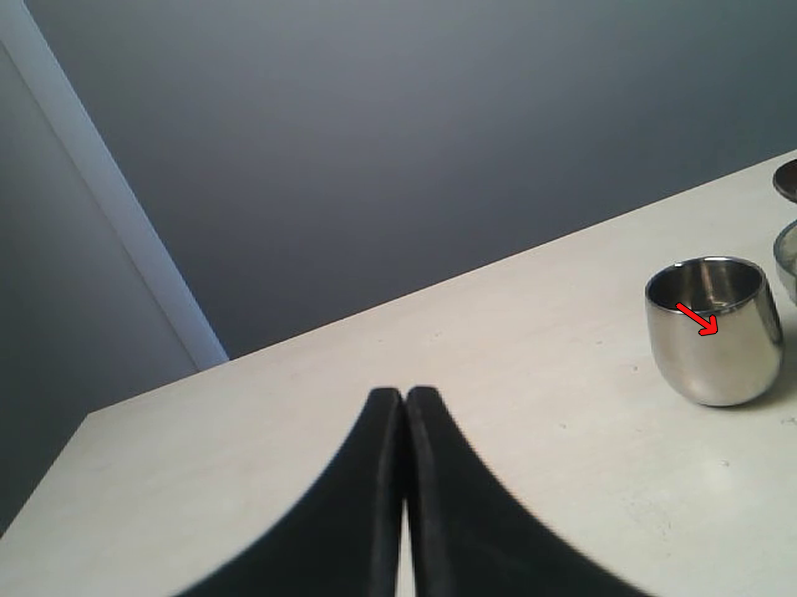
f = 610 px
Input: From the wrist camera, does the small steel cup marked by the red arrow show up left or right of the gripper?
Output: Right.
